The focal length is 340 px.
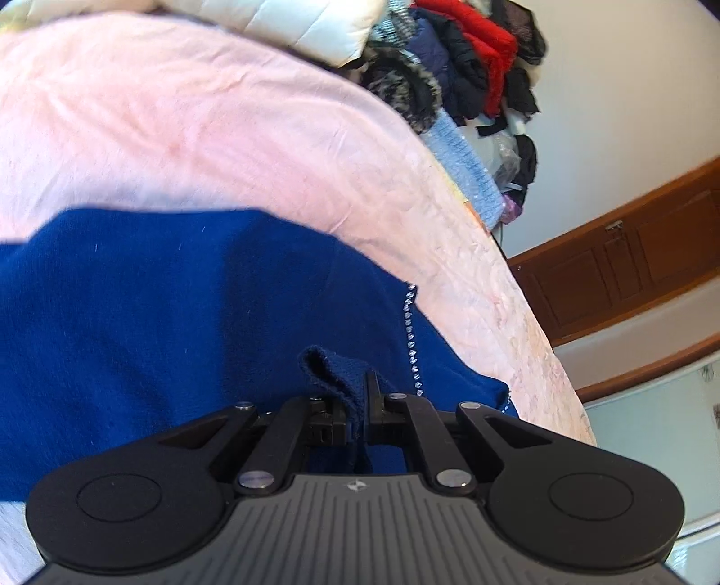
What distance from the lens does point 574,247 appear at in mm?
1911

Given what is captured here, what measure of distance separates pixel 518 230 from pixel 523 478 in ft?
7.59

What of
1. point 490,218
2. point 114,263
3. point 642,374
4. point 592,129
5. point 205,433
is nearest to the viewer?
point 205,433

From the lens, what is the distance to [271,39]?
0.29m

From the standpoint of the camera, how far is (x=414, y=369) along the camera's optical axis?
0.27 m

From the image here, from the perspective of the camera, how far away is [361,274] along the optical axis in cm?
25.2

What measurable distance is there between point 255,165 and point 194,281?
0.11 meters

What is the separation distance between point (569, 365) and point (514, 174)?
1.56 metres

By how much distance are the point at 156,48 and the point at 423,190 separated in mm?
341

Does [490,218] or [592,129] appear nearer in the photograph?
[490,218]

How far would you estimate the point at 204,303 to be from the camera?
160 mm

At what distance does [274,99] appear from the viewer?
0.26 meters

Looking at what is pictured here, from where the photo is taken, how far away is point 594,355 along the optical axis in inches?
82.41

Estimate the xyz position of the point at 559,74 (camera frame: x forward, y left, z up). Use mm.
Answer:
(1361, -1150, 1307)

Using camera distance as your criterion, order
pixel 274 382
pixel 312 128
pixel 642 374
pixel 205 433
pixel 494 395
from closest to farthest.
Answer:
pixel 205 433 → pixel 274 382 → pixel 312 128 → pixel 494 395 → pixel 642 374

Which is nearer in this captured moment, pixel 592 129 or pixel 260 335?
pixel 260 335

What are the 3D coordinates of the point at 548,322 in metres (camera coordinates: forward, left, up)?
(2.314, -1.454, -0.145)

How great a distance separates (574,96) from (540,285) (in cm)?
131.7

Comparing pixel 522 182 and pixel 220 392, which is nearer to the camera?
pixel 220 392

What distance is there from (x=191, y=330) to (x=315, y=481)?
0.387ft

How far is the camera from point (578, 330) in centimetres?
223.3

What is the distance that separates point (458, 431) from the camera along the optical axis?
9.1 cm

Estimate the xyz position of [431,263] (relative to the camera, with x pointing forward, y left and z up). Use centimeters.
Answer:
(35.3, -7.8, 4.2)
